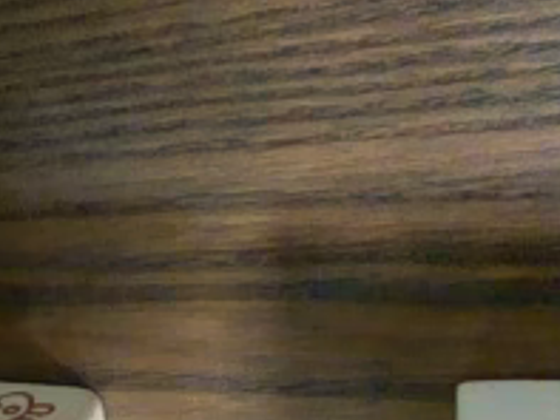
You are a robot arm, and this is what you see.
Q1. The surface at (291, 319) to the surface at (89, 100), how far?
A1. approx 3.2 centimetres

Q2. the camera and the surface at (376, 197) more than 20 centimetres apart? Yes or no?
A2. No.

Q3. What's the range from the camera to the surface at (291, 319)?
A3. The surface at (291, 319) sits about 10.3 centimetres away.

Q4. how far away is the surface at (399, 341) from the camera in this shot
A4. The depth is 10.2 centimetres.

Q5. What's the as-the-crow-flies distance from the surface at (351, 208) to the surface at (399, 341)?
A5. That's roughly 1.6 centimetres.

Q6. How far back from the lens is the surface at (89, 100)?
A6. Its depth is about 9.9 centimetres.

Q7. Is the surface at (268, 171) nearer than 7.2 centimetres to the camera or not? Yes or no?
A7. No.

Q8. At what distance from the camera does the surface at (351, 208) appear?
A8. It's about 9.9 centimetres away.

